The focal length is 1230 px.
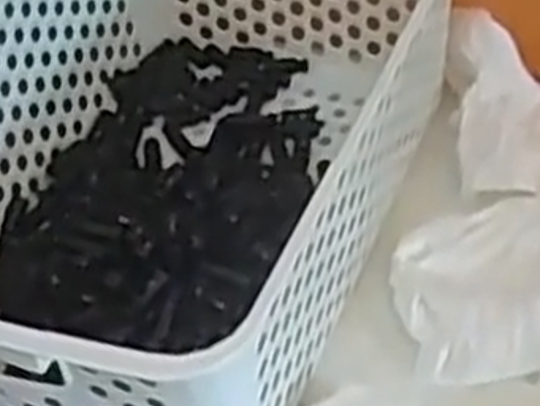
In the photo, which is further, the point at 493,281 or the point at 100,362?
the point at 493,281

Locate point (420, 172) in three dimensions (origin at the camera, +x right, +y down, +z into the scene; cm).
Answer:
(7.7, -1.6, 62.5)

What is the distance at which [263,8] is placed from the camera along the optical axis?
70.1 centimetres

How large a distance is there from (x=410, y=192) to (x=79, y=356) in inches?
9.28

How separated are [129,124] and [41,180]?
2.51 inches

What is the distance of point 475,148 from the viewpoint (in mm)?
600

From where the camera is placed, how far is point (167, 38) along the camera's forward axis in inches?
28.68

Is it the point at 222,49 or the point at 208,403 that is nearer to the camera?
the point at 208,403

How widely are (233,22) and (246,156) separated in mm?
108

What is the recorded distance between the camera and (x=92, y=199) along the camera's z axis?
618mm

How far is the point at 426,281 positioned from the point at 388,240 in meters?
0.04

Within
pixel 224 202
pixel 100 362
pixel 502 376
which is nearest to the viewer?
pixel 100 362

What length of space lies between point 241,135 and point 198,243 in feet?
0.34

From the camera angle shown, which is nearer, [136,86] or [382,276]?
[382,276]

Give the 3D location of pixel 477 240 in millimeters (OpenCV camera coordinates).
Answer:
(98, 18, 576)

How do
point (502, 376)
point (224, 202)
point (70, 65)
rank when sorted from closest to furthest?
point (502, 376)
point (224, 202)
point (70, 65)

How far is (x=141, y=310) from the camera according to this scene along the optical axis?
55.2cm

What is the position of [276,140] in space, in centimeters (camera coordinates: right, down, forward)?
(0.3, -3.3, 65.3)

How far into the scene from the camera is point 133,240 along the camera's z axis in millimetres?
577

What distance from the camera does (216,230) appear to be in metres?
0.58

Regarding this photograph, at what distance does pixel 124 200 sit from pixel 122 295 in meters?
0.06

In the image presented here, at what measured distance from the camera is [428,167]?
62.5 centimetres

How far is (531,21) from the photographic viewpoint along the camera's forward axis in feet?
2.15
